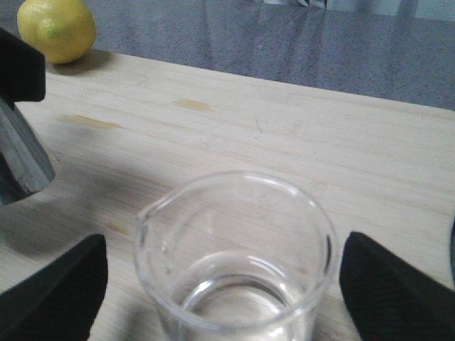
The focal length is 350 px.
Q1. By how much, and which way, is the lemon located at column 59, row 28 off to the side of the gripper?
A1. 14.3 cm to the left.

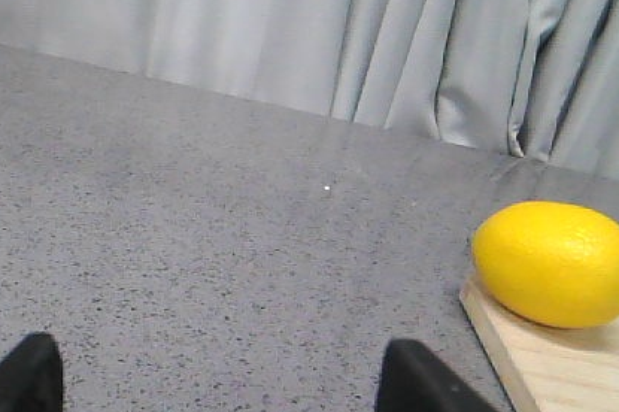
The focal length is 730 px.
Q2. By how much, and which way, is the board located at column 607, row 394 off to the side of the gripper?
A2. 18.9 cm to the right.

